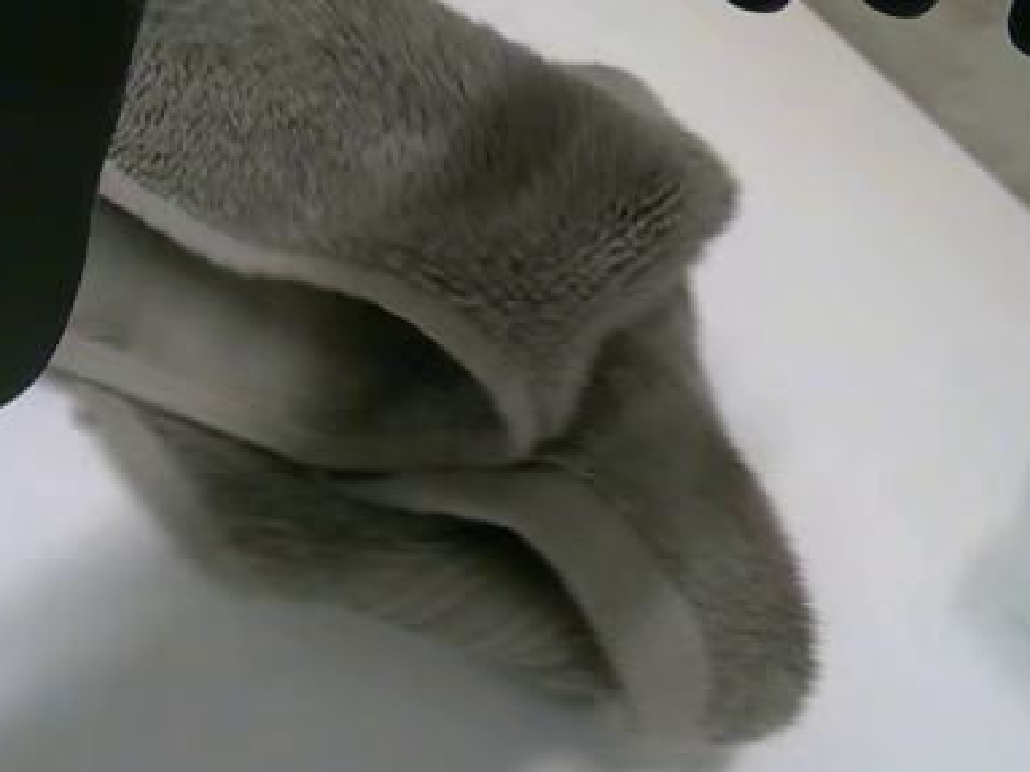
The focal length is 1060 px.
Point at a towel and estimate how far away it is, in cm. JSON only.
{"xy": [383, 337], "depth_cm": 23.5}
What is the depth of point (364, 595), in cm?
20.4
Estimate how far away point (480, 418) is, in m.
0.21
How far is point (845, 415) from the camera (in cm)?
37.2
